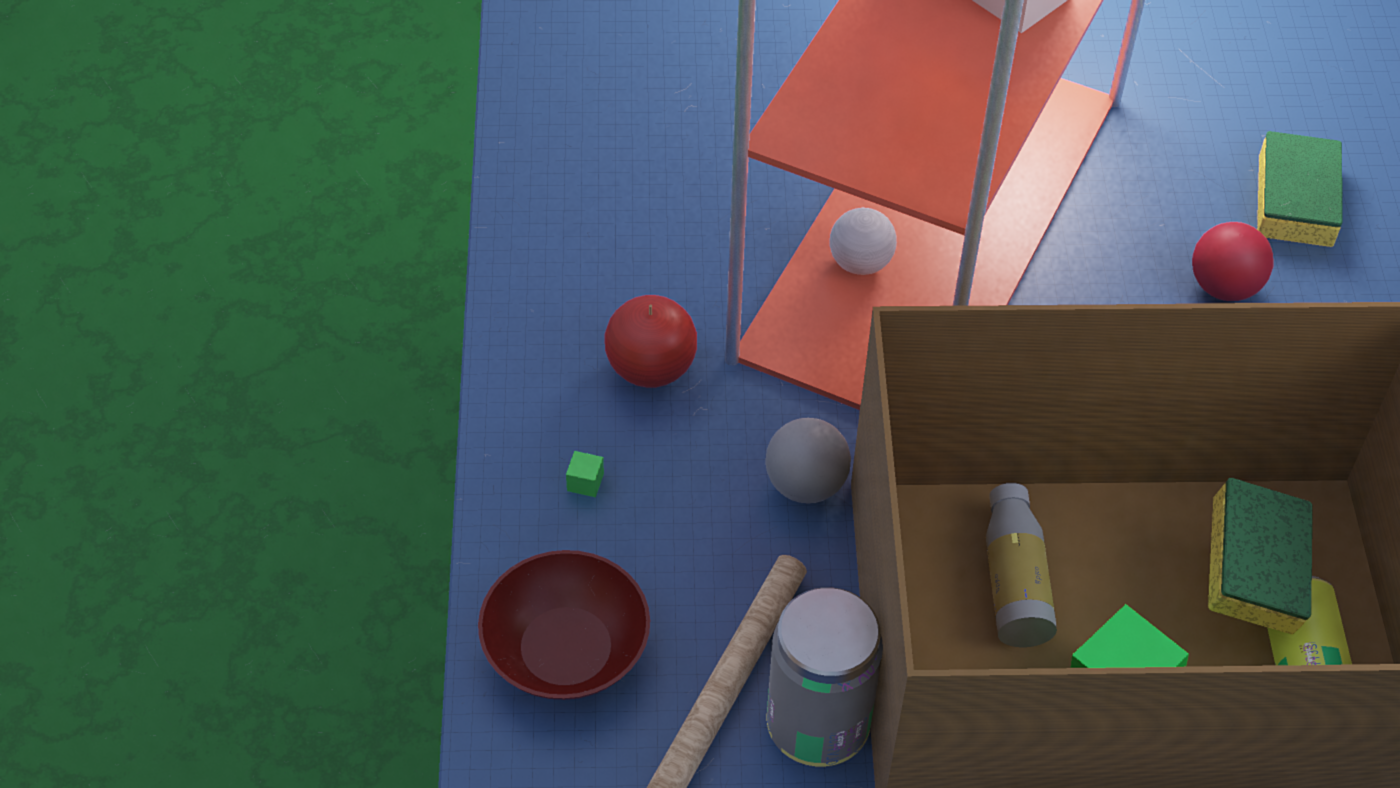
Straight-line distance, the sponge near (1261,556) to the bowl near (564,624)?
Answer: 52 centimeters
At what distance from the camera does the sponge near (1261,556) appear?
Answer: 152 centimeters
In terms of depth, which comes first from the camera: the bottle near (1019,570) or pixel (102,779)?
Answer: the bottle near (1019,570)
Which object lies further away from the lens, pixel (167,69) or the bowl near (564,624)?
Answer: pixel (167,69)
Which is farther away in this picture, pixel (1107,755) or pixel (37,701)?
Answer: pixel (37,701)
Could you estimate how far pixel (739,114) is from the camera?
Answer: 150 centimeters
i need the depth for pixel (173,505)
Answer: 239 centimeters
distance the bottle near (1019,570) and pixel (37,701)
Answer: 118 centimeters
